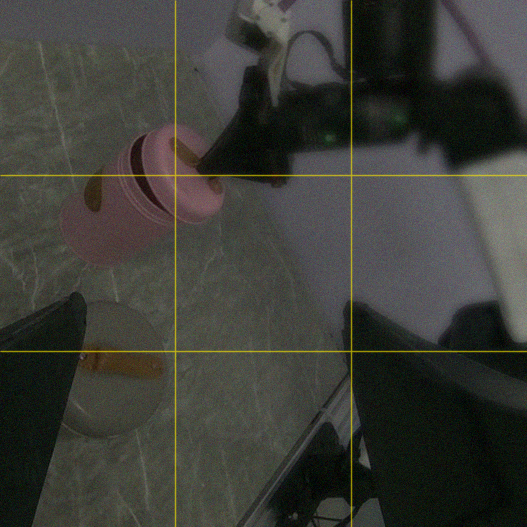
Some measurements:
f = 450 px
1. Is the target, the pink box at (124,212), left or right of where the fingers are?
Left
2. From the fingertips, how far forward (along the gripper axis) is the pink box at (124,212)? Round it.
0.25m
